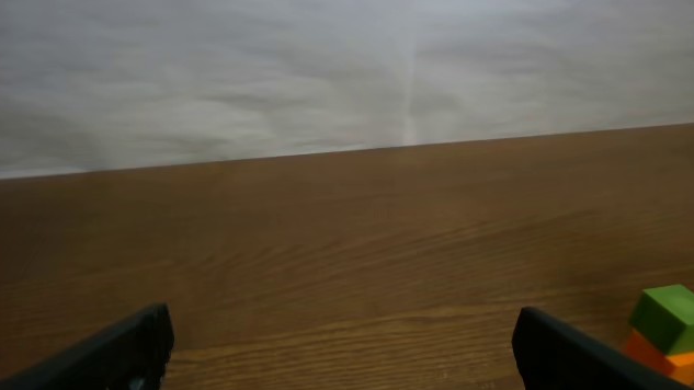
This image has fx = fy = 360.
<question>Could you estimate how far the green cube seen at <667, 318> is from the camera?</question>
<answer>21.2 cm</answer>
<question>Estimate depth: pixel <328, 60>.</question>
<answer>57.4 cm</answer>
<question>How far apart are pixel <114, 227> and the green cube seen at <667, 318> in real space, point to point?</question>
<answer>53.7 cm</answer>
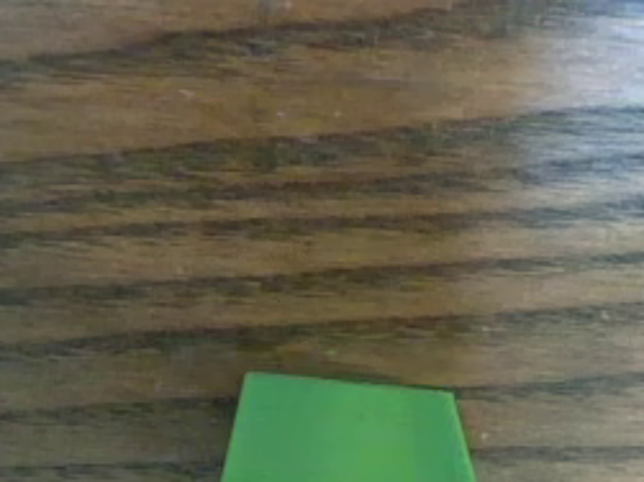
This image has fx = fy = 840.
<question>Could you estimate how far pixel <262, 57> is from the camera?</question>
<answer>9.1 cm</answer>
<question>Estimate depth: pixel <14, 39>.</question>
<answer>9.1 cm</answer>
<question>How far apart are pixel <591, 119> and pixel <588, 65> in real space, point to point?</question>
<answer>0.6 cm</answer>
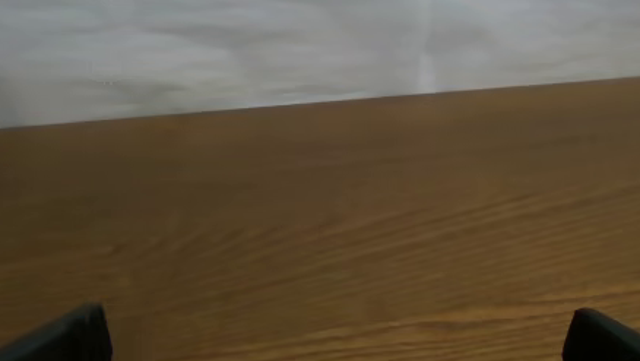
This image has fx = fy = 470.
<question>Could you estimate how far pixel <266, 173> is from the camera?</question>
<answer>49.1 cm</answer>
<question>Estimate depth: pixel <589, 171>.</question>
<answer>48.0 cm</answer>
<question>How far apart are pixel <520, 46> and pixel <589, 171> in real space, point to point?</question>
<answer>24.7 cm</answer>
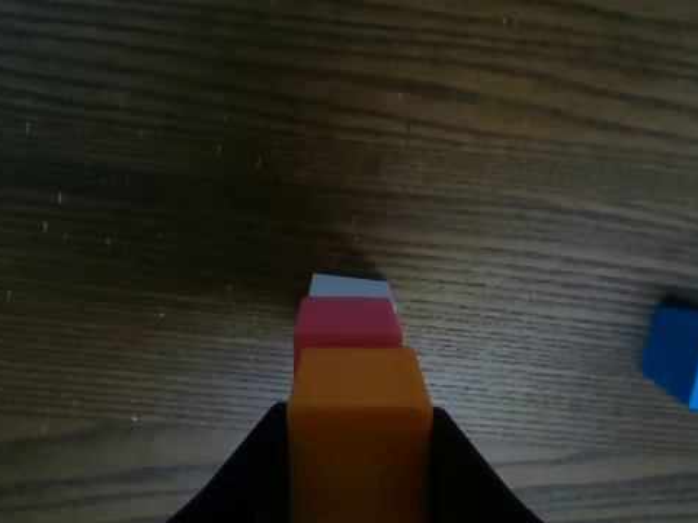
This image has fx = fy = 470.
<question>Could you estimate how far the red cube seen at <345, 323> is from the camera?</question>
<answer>11.1 cm</answer>
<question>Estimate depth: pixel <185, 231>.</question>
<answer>15.7 cm</answer>
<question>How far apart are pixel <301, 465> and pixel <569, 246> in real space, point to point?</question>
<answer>12.2 cm</answer>
